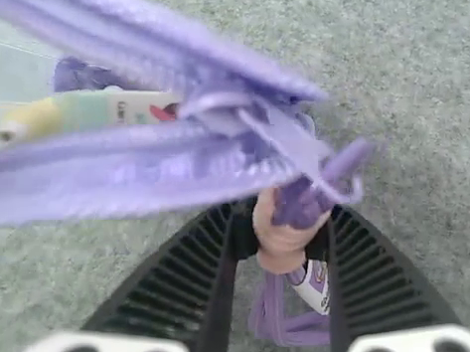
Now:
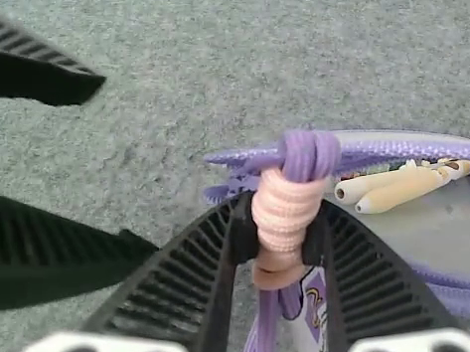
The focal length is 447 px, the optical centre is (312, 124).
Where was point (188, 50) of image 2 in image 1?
[295, 48]
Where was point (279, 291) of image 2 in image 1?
moved
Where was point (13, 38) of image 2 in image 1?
moved
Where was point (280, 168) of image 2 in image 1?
moved
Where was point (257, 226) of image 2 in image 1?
moved
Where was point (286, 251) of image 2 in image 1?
moved
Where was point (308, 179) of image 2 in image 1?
moved
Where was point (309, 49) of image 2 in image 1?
[465, 91]
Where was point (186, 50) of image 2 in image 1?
[292, 47]
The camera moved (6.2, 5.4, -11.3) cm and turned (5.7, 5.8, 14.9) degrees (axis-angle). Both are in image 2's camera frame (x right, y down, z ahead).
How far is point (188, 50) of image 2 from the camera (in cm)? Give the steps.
In image 1: (295, 48)
Lens distortion: small
Without the rotation = (295, 48) rotated by (-5.7, -5.8, -14.9) degrees = (237, 105)
Shift in y = 105 − 50 = 55 px
Pixels from centre = 105 − 124 = -19 px
Depth = (focal length × move down − pixels from centre × move ahead) / shift = (447 × 5.4 − (-19) × (-11.3)) / 55 = (2413.8 − 214.7) / 55 = 2199.1 / 55 = 40.0 cm
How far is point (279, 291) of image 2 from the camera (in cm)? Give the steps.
In image 1: it moved, so can't triangulate
Estimated depth ≈ 13.0 cm
